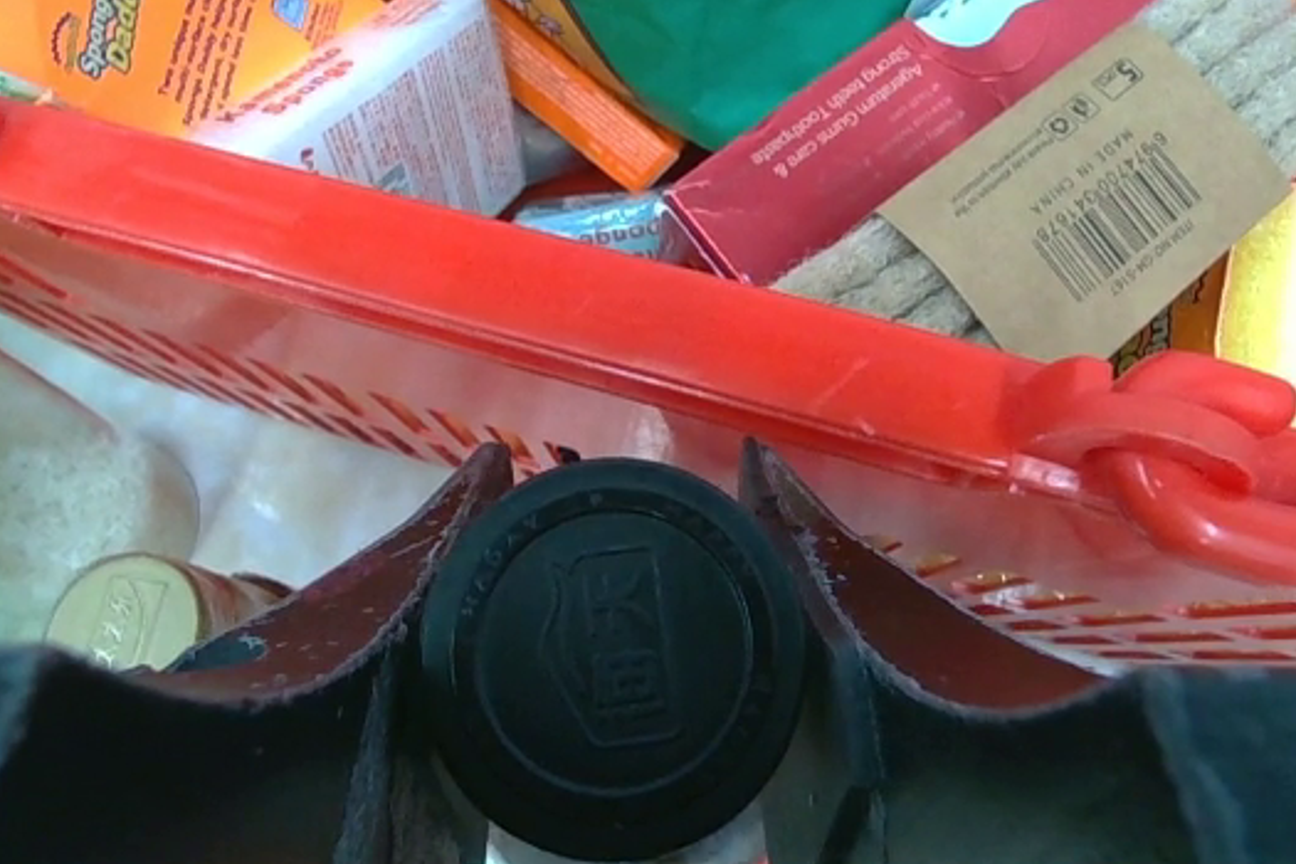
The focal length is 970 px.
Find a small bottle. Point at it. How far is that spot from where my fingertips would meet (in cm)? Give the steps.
Where the fingertips would meet: at (634, 467), depth ≈ 14.9 cm
Small bottle: at (613, 635), depth ≈ 8.4 cm
Forward = object depth - fingertip depth = 8.4 - 14.9 = -6.5 cm
Right of the fingertips ≈ 0.0 cm
Down from the fingertips ≈ 0.6 cm
Total distance = √(forward² + right² + down²) = √((-6.5)² + 0.0² + 0.6²) = 6.5 cm
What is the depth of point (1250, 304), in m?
0.215
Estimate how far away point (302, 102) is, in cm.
23.9
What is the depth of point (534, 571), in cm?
8.8
